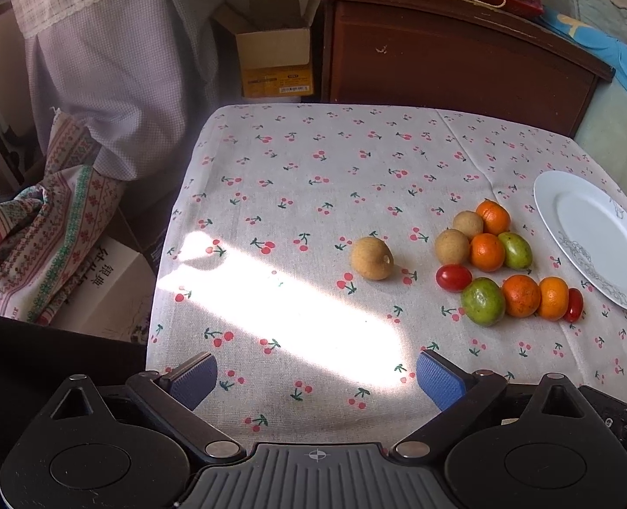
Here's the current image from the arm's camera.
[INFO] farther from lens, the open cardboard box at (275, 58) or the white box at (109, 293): open cardboard box
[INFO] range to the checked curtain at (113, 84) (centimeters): 37.7
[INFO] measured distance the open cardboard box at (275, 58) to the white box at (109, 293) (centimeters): 44.2
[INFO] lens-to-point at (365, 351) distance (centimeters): 18.6
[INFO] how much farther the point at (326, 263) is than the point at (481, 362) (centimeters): 4.7
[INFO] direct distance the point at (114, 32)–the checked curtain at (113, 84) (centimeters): 8.5
